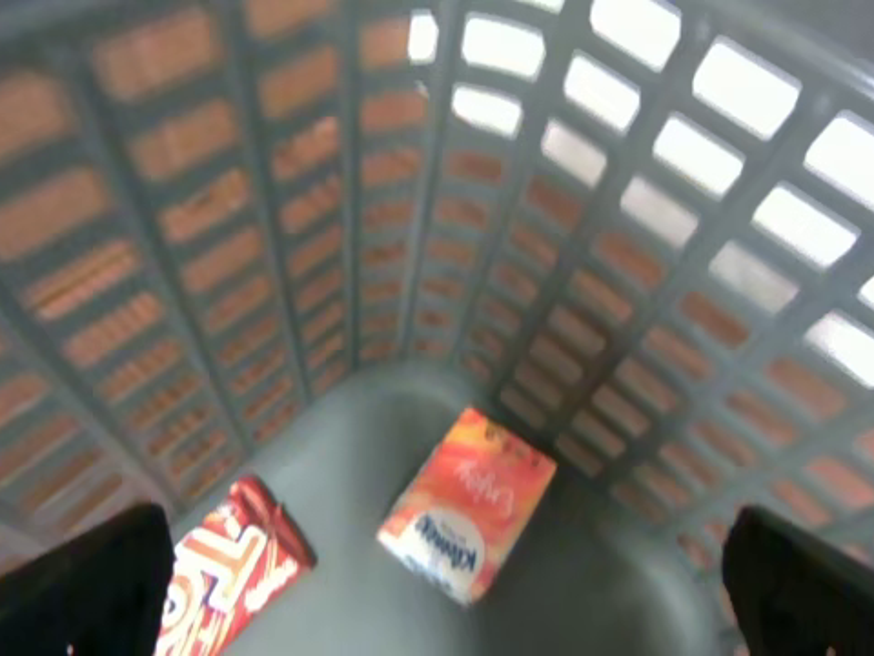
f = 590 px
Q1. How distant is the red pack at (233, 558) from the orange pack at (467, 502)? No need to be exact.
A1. 106 millimeters.

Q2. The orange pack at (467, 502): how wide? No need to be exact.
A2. 55 millimeters.

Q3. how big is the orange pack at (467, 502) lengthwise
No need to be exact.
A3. 79 millimeters.

